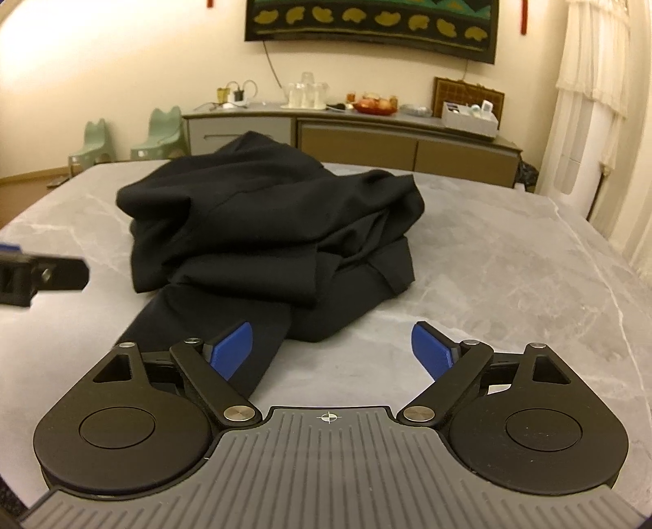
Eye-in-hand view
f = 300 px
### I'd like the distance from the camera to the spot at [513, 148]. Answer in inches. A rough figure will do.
51in

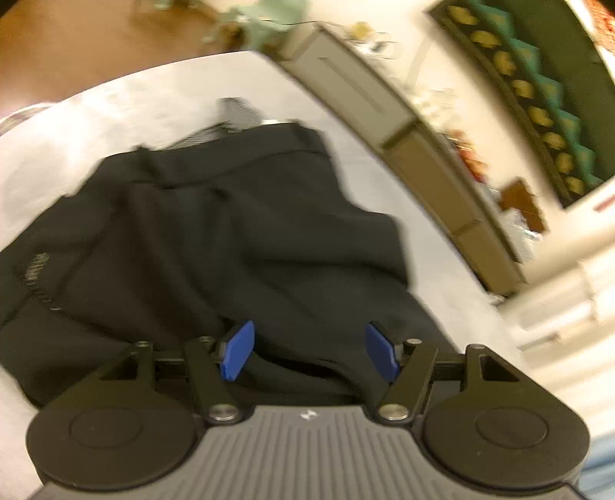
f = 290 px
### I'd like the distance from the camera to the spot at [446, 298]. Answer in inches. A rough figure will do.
15in

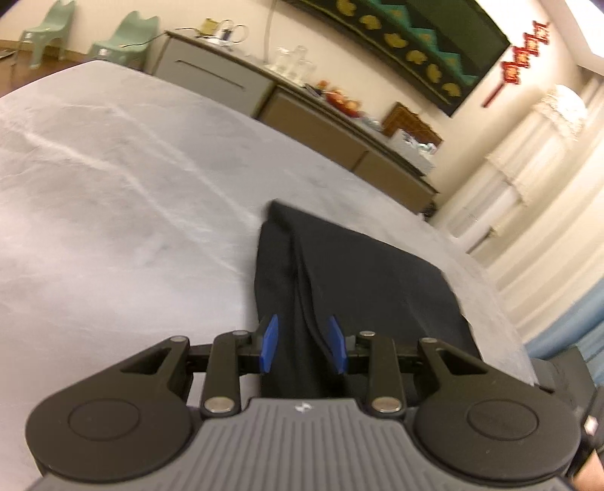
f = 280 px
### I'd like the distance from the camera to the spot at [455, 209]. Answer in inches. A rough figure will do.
70in

